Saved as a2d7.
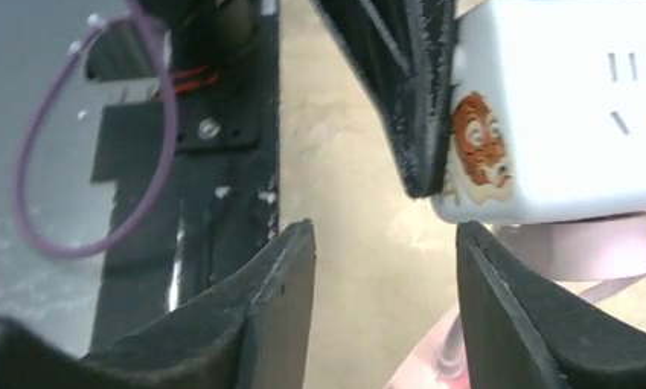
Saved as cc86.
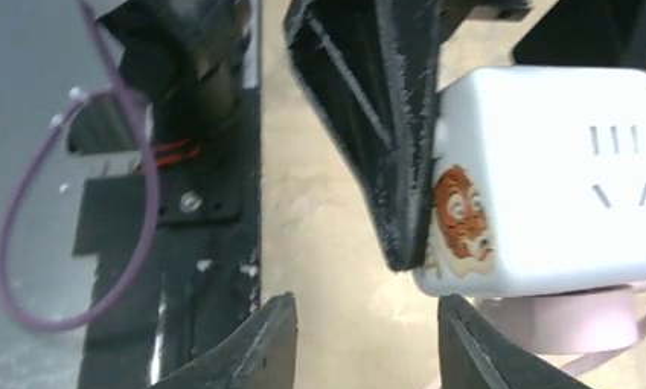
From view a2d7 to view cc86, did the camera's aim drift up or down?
Up

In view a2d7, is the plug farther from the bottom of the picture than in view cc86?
Yes

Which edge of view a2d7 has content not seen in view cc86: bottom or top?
Bottom

